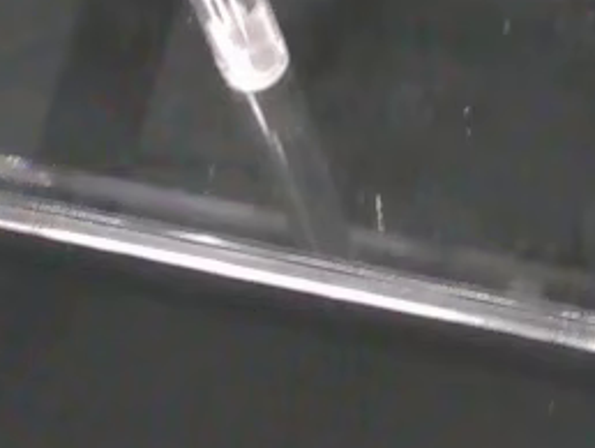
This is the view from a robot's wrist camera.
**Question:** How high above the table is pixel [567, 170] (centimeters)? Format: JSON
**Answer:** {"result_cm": 0.0}

